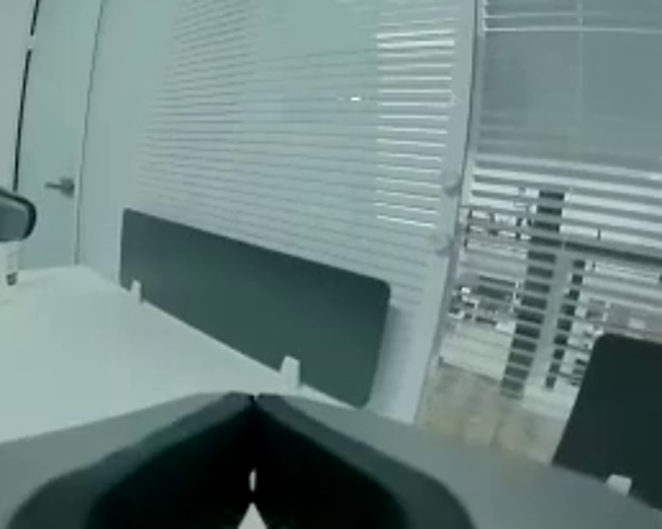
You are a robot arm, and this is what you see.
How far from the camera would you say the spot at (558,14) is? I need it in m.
0.302 m

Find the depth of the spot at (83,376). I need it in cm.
59.0 cm

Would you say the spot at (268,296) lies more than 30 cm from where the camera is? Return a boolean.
true

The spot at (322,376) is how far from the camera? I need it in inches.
20.4 in

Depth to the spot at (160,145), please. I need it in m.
0.748 m

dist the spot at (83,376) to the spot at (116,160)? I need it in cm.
58.3 cm

